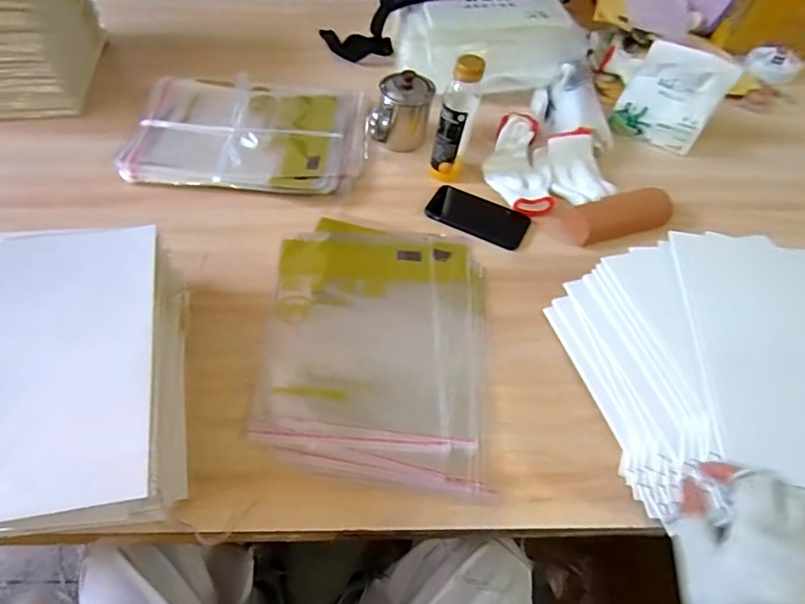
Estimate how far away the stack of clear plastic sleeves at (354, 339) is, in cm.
60.6
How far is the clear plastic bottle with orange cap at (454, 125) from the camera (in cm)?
69.6
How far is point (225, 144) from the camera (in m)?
0.77
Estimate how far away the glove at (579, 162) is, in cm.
73.8
